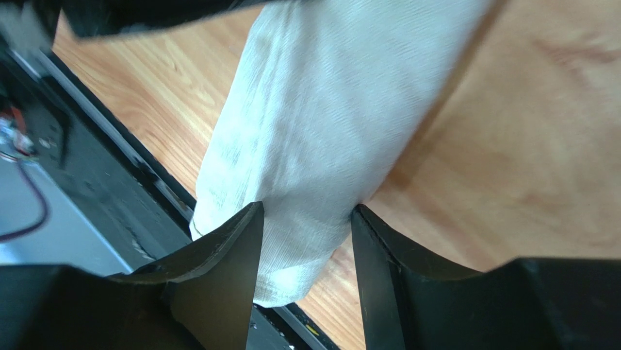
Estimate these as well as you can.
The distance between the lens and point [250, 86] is 15.2 centimetres.
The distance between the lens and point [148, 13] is 9.0 centimetres.
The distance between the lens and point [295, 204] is 15.0 centimetres.
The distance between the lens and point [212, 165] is 17.6 centimetres.
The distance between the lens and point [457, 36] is 11.1 centimetres.
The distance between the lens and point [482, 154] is 12.6 centimetres.
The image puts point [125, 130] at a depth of 25.9 centimetres.
